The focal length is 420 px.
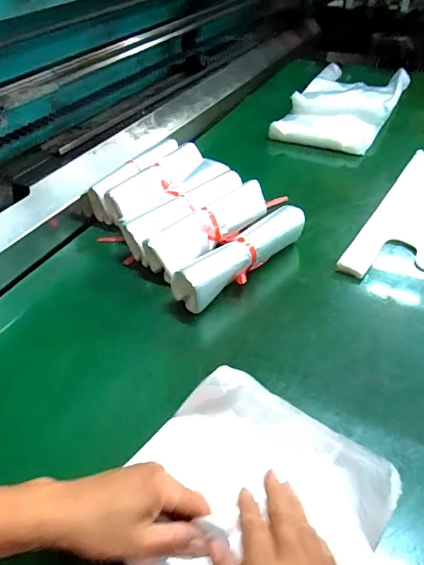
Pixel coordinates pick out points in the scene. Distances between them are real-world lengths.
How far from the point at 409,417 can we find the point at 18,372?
1.415 feet

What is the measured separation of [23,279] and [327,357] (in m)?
0.413

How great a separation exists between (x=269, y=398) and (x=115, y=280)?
28.8 cm

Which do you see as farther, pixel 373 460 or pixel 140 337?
pixel 140 337

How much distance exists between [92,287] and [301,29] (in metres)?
1.079

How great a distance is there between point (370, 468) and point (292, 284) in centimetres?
25.9

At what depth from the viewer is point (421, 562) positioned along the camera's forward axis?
1.065 ft

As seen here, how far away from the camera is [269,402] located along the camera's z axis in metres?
0.395

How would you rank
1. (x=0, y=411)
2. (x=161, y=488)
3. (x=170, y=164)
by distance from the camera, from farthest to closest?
(x=170, y=164) > (x=0, y=411) > (x=161, y=488)

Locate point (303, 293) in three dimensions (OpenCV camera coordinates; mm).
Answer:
(117, 14, 542)

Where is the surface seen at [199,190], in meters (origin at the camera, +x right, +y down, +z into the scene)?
(-0.018, -0.137, 0.634)

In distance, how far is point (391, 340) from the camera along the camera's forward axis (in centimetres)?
48.2

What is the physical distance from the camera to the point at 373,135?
0.818m

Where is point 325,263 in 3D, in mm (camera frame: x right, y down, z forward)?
(155, -26, 578)

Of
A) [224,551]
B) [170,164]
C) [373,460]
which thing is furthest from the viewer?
[170,164]

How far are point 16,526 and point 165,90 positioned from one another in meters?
0.780

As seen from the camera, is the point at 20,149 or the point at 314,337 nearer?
the point at 314,337

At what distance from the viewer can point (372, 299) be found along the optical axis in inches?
20.90

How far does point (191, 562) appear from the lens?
307mm

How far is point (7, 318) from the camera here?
55.6cm

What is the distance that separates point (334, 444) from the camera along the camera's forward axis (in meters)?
0.365

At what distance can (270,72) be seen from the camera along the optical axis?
41.79 inches

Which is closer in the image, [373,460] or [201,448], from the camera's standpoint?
[373,460]
